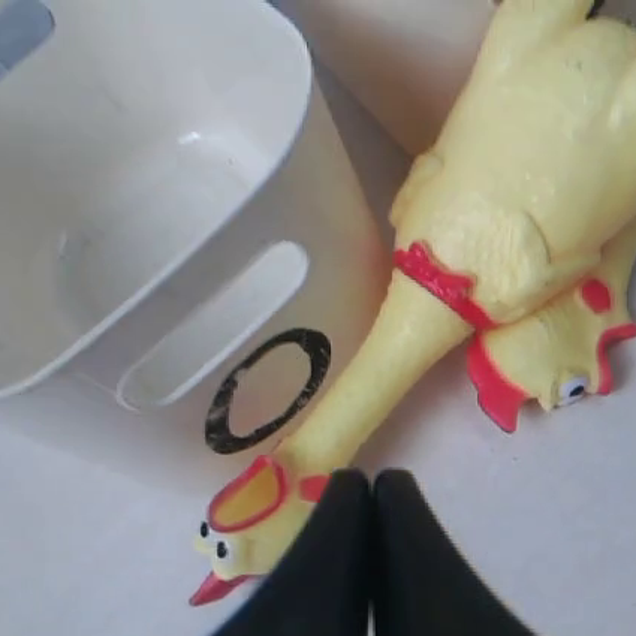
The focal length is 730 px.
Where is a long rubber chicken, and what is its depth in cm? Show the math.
Position in the image: (575, 120)
Edges: (408, 175), (587, 273)
Span in pixels = √((587 − 408)² + (273 − 175)²) = 204 px
Real span ≈ 7.9 cm
Depth = focal length × real span / span in pixels = 730 × 7.9 / 204 = 28.3 cm
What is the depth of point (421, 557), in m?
0.09
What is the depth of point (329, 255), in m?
0.28
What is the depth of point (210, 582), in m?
0.30
